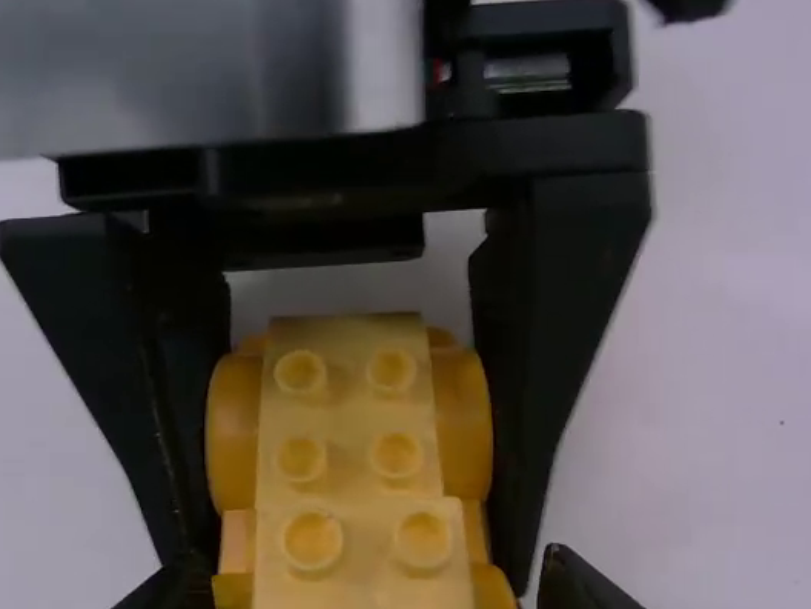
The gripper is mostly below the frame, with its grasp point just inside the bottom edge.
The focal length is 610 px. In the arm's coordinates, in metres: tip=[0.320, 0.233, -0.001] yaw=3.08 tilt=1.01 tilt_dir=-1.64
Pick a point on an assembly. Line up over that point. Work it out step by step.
Assembly: pixel (361, 594)
Where the gripper would land: (374, 581)
Gap right in the picture ~ -0.002 m
Gap up in the picture ~ -0.004 m
Picture right, in the arm's axes = (cos(yaw), sin(yaw)) = (cos(3.08), sin(3.08)) = (-0.998, 0.062)
Picture up, in the arm's axes = (-sin(yaw), cos(yaw)) = (-0.062, -0.998)
Move = gap right * picture right + gap up * picture up = -0.002 * (-0.998, 0.062) + (-0.004) * (-0.062, -0.998) = (0.002, 0.004) m
Goal = tip + move = (0.320, 0.233) + (0.002, 0.004) = (0.322, 0.237) m
Distance to move = sqrt(0.002**2 + 0.004**2) = 0.004 m
Lined up already (within 0.02 m)? 0.004 < 0.02, so yes
